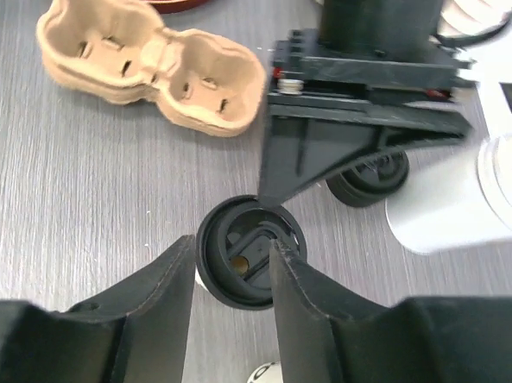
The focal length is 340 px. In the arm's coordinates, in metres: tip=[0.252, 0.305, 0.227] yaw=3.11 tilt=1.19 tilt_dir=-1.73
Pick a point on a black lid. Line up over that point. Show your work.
Black lid: at (237, 233)
Going straight down, the gripper lands at: (170, 282)
Gap right in the picture: about 0.031 m
Gap up in the picture: about 0.027 m
Picture right, in the arm's axes = (cos(yaw), sin(yaw)) = (cos(3.11), sin(3.11)) = (-1.000, 0.032)
Picture up, in the arm's axes = (-sin(yaw), cos(yaw)) = (-0.032, -1.000)
Move = gap right * picture right + gap up * picture up = 0.031 * (-1.000, 0.032) + 0.027 * (-0.032, -1.000) = (-0.032, -0.026) m
New position = tip + move = (0.252, 0.305) + (-0.032, -0.026) = (0.220, 0.279) m
Distance to move = sqrt((-0.032)^2 + (-0.026)^2) = 0.041 m
Lined up to begin with (within 0.02 m)? 0.041 >= 0.02, so no
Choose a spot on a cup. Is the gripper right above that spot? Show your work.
Cup: at (453, 204)
Going straight down, the gripper lands at: (170, 282)
Gap right in the picture: about 0.274 m
Gap up in the picture: about 0.078 m
Picture right, in the arm's axes = (cos(yaw), sin(yaw)) = (cos(3.11), sin(3.11)) = (-1.000, 0.032)
Picture up, in the arm's axes = (-sin(yaw), cos(yaw)) = (-0.032, -1.000)
Move = gap right * picture right + gap up * picture up = 0.274 * (-1.000, 0.032) + 0.078 * (-0.032, -1.000) = (-0.276, -0.069) m
New position = tip + move = (0.252, 0.305) + (-0.276, -0.069) = (-0.024, 0.236) m
Distance to move = sqrt((-0.276)^2 + (-0.069)^2) = 0.284 m
Lined up (within 0.02 m)? 0.284 >= 0.02, so no
